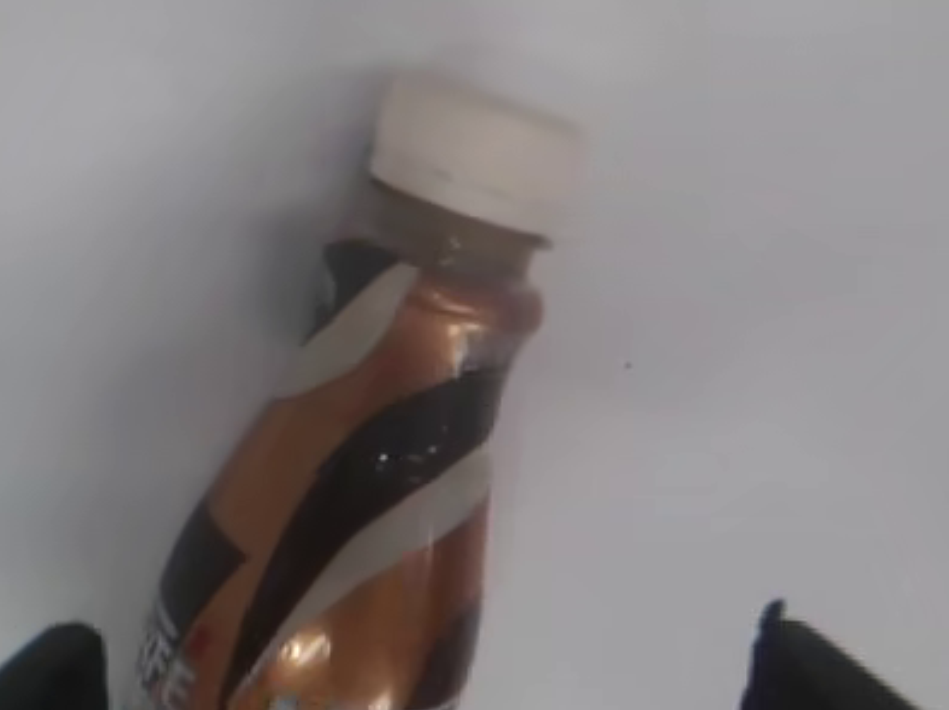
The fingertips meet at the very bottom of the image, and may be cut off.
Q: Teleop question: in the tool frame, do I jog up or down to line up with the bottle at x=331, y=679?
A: down
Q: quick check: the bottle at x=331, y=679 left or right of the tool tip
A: left
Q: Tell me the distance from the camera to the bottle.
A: 18.7 cm
